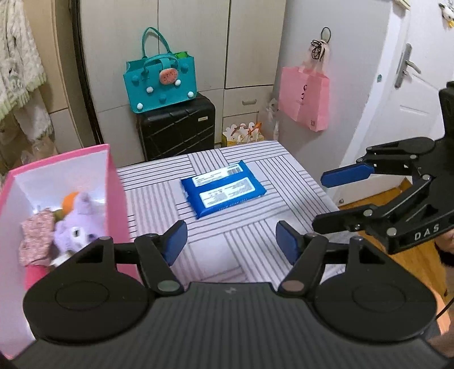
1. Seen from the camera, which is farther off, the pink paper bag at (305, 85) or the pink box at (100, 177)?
Depth comparison of the pink paper bag at (305, 85) and the pink box at (100, 177): the farther is the pink paper bag.
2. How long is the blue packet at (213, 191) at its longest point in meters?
Along its longest axis, the blue packet at (213, 191) measures 0.124 metres.
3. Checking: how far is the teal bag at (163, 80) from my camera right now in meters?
The camera is separated from the teal bag at (163, 80) by 0.743 metres.
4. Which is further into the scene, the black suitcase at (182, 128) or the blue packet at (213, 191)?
Depth comparison of the black suitcase at (182, 128) and the blue packet at (213, 191): the farther is the black suitcase.
